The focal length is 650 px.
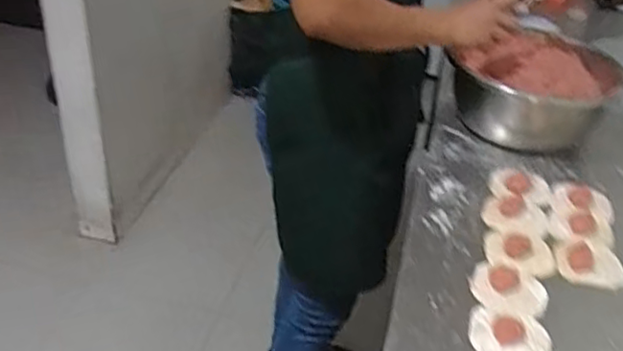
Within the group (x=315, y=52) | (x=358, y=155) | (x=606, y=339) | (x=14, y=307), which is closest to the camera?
(x=606, y=339)

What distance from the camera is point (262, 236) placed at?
2.022 metres

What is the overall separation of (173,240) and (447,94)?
1.222 m

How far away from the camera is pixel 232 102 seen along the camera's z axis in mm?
2205

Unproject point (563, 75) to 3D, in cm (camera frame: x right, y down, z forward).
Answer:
(41.1, -16.4, 104.9)

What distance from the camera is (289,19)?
38.26 inches

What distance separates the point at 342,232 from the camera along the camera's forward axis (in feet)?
3.715

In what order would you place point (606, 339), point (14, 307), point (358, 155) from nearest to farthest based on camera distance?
point (606, 339) < point (358, 155) < point (14, 307)

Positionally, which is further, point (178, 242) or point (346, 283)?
point (178, 242)

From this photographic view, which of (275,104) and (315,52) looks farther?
(275,104)

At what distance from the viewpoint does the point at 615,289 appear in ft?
2.575

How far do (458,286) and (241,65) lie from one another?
1.910 feet

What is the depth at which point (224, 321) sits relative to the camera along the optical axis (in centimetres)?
178.8

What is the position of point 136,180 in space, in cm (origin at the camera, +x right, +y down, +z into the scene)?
(-56.3, 1.7, 208.3)

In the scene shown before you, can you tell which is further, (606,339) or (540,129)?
(540,129)

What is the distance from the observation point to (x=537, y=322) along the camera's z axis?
0.720 metres

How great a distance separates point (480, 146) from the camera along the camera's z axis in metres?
1.050

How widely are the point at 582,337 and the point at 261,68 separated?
25.41 inches

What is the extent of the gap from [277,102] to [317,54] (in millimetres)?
142

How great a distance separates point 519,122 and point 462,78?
0.380ft

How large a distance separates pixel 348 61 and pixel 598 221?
425 mm

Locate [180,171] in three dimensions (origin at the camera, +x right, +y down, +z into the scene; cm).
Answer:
(-42.4, -1.4, 209.7)

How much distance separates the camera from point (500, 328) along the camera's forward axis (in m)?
0.711
